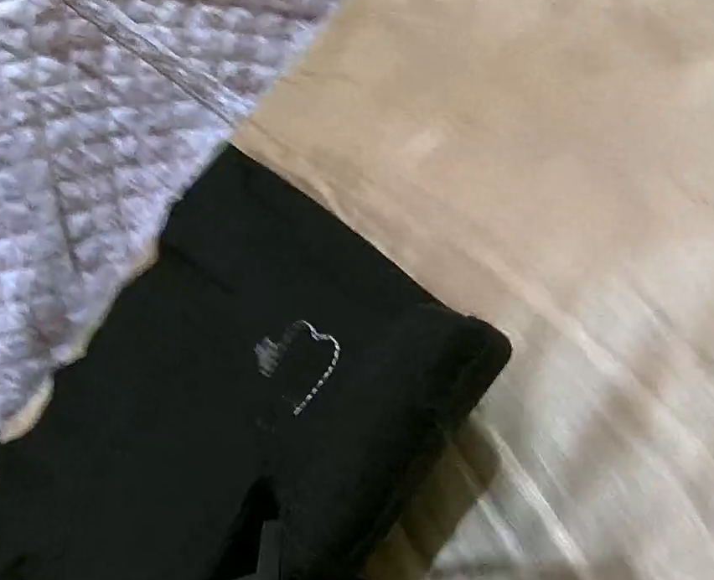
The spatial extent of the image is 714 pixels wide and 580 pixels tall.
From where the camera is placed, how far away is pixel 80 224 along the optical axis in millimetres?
462

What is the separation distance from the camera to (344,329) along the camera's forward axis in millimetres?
192

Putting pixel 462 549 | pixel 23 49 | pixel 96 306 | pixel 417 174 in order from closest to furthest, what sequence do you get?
pixel 462 549 → pixel 417 174 → pixel 23 49 → pixel 96 306

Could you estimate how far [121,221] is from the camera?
489 mm

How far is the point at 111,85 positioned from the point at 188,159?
11.3cm

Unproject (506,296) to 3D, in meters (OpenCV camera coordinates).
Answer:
(0.046, 0.001, 0.156)

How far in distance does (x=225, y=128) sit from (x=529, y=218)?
1.345ft

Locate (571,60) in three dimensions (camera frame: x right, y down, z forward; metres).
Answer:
(0.097, -0.107, 0.201)

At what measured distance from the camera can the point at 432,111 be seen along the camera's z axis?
0.246 m

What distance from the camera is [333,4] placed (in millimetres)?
493

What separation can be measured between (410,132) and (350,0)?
238mm

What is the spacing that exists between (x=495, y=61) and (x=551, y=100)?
57 millimetres

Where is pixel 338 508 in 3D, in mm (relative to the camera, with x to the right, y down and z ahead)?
(-3, 42, 93)

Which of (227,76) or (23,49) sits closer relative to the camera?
(23,49)

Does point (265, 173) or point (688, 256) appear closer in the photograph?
point (688, 256)

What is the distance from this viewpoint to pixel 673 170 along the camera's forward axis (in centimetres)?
13.9

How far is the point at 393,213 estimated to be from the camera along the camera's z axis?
8.51 inches

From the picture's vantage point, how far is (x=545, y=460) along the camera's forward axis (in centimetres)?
12.4

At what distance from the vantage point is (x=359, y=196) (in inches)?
9.51

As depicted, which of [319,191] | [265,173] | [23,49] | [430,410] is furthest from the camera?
[23,49]

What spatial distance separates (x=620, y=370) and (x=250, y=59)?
0.478 metres

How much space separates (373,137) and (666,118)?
0.152 metres

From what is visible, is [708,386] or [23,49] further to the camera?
[23,49]
